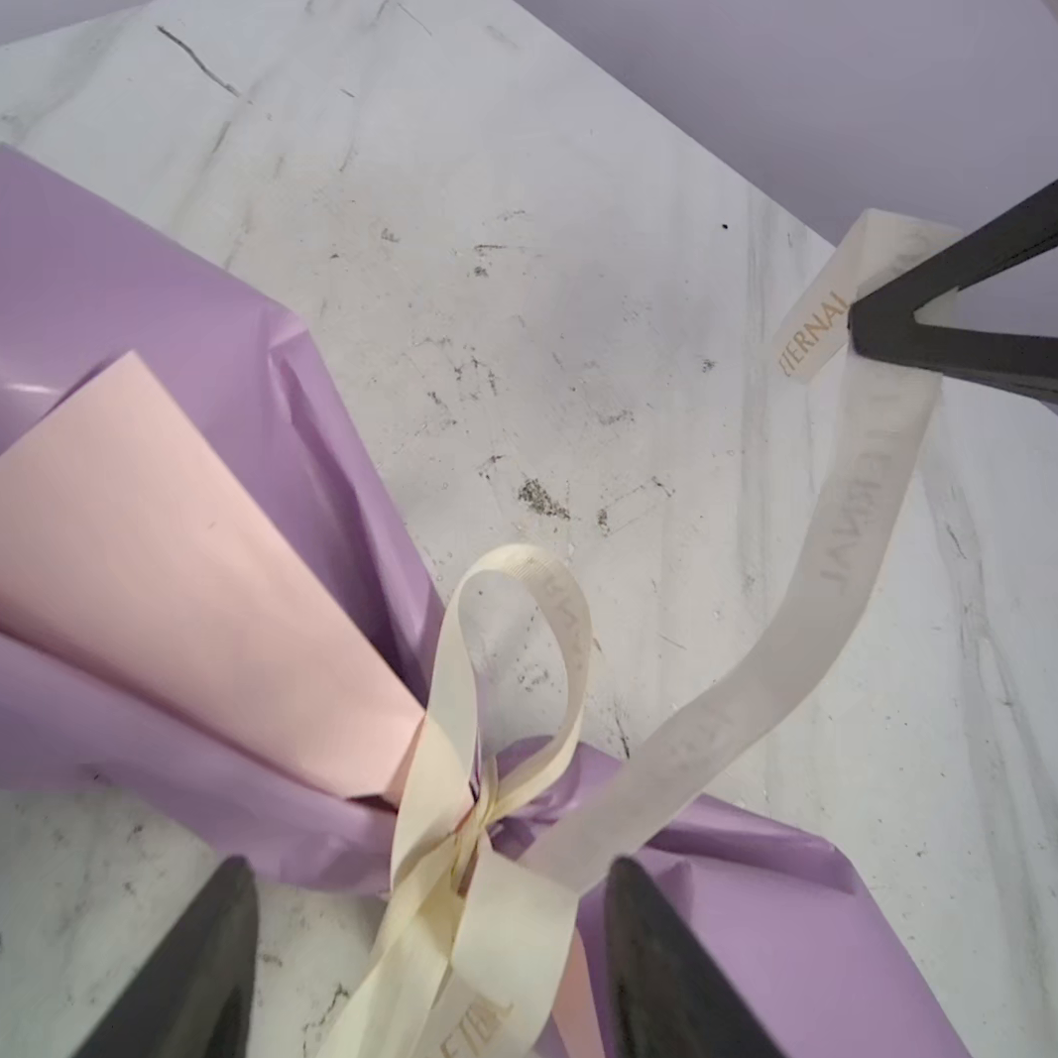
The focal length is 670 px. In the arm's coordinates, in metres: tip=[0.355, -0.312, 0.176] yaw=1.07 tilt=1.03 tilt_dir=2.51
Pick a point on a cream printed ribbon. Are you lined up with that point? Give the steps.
Cream printed ribbon: pixel (445, 1014)
Spot straight below the gripper: (333, 937)
Offset right in the image ≈ 0.023 m
Offset up in the image ≈ -0.017 m
Image right, in the arm's axes = (cos(yaw), sin(yaw)) = (cos(1.07), sin(1.07)) = (0.480, 0.877)
Image up, in the arm's axes = (-sin(yaw), cos(yaw)) = (-0.877, 0.480)
Move = offset right × image right + offset up × image up = 0.023 × (0.480, 0.877) + (-0.017) × (-0.877, 0.480) = (0.026, 0.012) m
Target = tip + move = (0.355, -0.312) + (0.026, 0.012) = (0.381, -0.300) m
Length of the move = √(0.026² + 0.012²) = 0.029 m
Lined up (within 0.02 m)? 0.029 ≥ 0.02, so no
